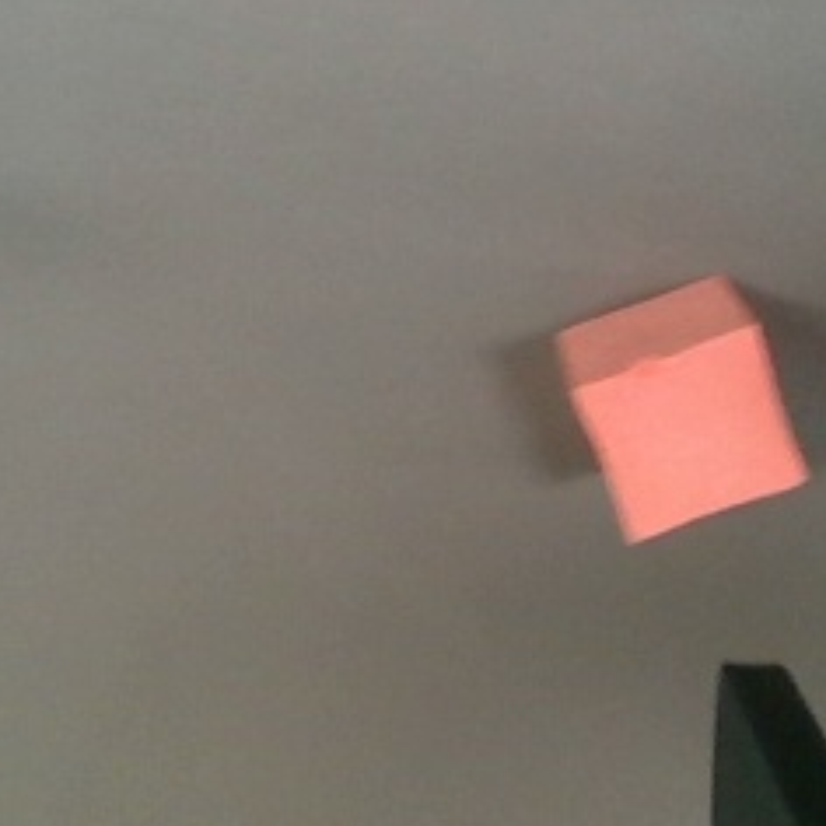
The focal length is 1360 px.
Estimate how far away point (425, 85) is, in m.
0.47
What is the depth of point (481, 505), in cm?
51.5
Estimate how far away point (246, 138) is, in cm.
48.2
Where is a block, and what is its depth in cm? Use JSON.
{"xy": [666, 376], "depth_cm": 44.1}
